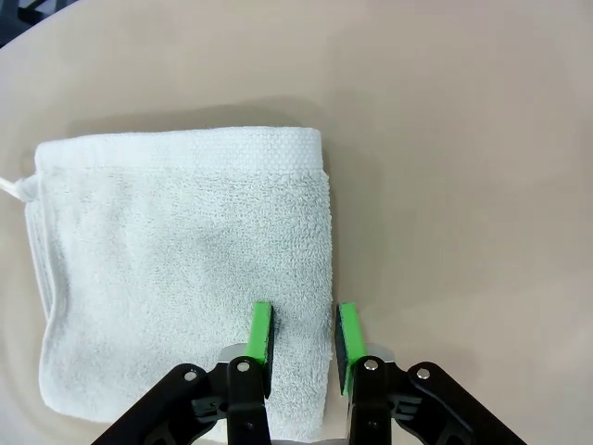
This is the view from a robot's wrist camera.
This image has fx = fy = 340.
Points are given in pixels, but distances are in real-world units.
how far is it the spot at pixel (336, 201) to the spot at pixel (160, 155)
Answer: The real-world distance between the spot at pixel (336, 201) and the spot at pixel (160, 155) is approximately 0.083 m.
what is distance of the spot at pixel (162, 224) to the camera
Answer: The spot at pixel (162, 224) lies at roughly 0.140 m from the camera.
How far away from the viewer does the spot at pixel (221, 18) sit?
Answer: The spot at pixel (221, 18) sits 0.145 m from the camera.
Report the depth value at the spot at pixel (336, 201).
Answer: Measured from the camera, the spot at pixel (336, 201) is 0.157 m away.
